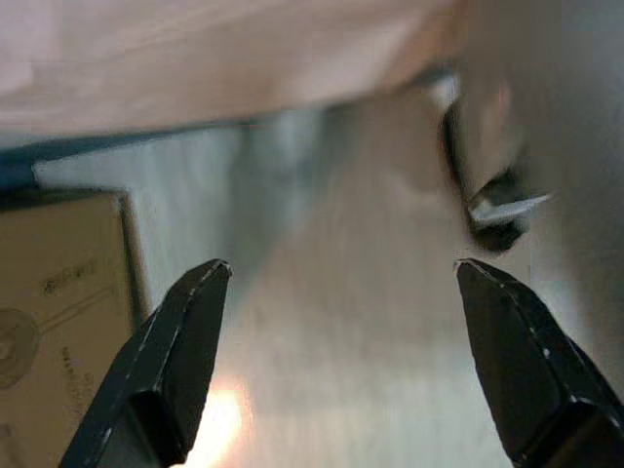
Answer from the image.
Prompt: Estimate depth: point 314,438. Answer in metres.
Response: About 0.646 metres from the camera.

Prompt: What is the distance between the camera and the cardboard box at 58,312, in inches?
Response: That's 18.3 inches.

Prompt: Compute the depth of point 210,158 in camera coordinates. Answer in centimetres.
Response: It's about 59.6 centimetres away.

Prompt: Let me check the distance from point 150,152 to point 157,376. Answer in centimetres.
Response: I get 61.5 centimetres.

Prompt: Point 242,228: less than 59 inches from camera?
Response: yes

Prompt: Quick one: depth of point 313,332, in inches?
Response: Maybe 24.1 inches.

